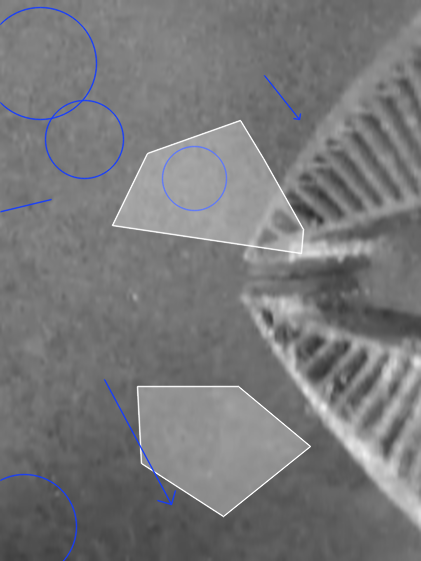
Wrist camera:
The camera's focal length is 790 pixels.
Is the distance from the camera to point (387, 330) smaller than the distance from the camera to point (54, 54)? yes
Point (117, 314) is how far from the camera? 167 mm
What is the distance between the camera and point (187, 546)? 157 mm
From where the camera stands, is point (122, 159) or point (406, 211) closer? point (406, 211)
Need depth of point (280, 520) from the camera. 157 mm
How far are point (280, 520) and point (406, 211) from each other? 79 mm
